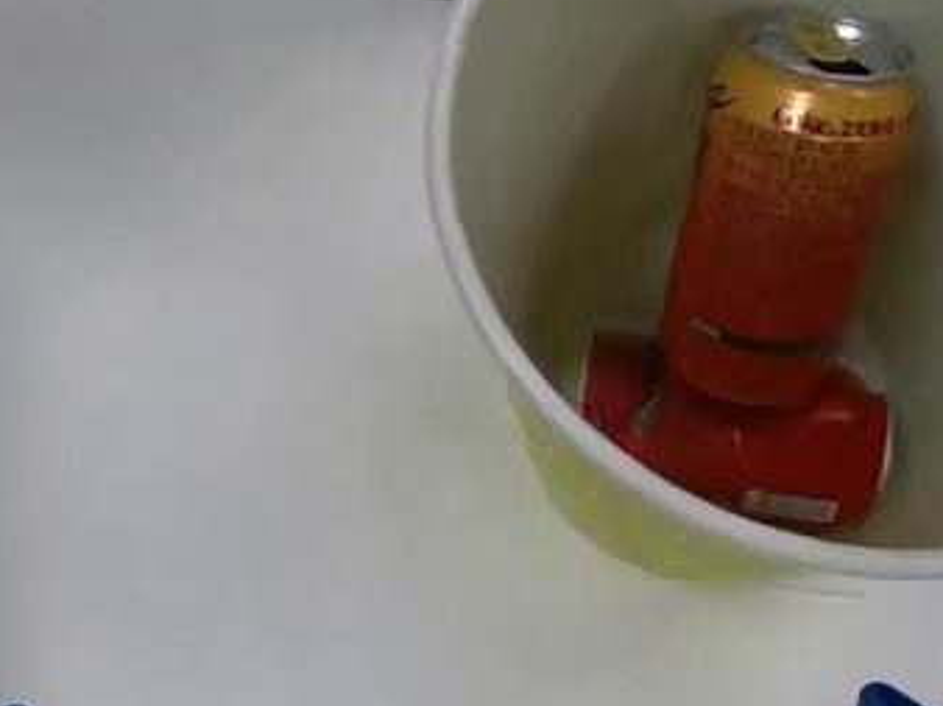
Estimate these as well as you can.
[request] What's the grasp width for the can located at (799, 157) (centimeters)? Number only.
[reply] 6
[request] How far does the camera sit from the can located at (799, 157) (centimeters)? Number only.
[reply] 33
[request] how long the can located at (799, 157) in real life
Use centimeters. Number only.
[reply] 13
